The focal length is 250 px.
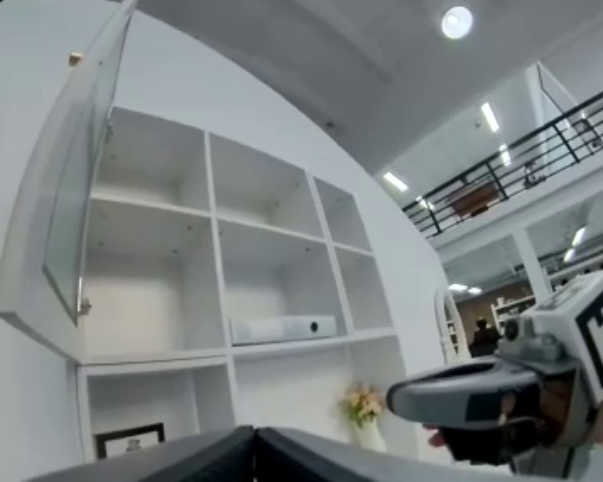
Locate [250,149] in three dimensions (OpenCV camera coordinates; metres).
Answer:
(-0.162, -0.310, 0.847)

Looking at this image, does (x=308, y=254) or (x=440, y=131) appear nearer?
(x=308, y=254)

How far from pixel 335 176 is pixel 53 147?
1.752 meters

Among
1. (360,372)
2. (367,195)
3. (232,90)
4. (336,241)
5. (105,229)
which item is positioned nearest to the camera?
(105,229)

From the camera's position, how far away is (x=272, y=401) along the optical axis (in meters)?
0.703

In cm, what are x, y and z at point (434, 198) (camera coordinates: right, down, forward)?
(282.7, -96.5, 536.2)

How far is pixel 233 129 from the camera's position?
50.87 inches

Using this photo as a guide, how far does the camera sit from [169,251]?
66.2cm

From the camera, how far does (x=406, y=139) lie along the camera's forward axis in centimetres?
556.1

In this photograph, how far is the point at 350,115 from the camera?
5.681 metres

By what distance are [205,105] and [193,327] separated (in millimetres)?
1163

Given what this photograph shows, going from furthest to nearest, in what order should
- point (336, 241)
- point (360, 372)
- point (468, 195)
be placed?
point (468, 195) > point (336, 241) > point (360, 372)

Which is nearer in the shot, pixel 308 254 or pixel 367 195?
pixel 308 254

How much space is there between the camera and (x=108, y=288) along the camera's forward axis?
1.774 ft

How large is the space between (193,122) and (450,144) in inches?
242.39

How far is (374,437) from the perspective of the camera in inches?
30.84

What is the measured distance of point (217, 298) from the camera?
0.495m

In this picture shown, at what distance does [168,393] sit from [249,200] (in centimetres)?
79.5

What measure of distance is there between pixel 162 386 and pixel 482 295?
30.590 ft

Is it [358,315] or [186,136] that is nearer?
[186,136]

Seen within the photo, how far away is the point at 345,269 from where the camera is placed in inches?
43.39

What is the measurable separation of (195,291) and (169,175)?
46.7cm

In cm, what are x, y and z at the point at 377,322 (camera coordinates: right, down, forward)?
(30.9, 31.1, 97.1)
